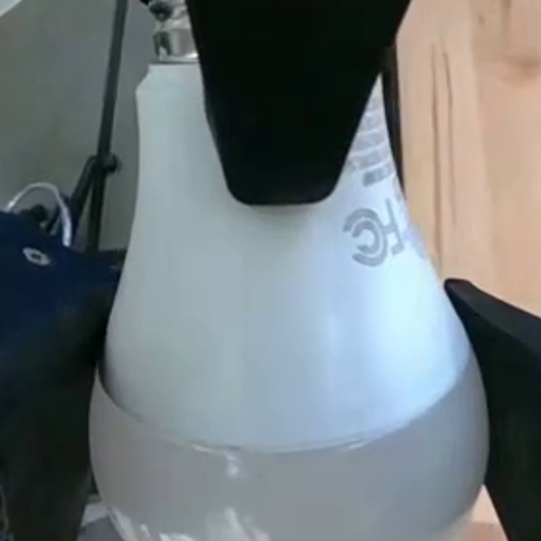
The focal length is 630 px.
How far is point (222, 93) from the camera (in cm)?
6.3
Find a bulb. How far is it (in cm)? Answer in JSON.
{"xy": [289, 418], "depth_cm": 7.2}
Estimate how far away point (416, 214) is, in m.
0.389
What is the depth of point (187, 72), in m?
0.075
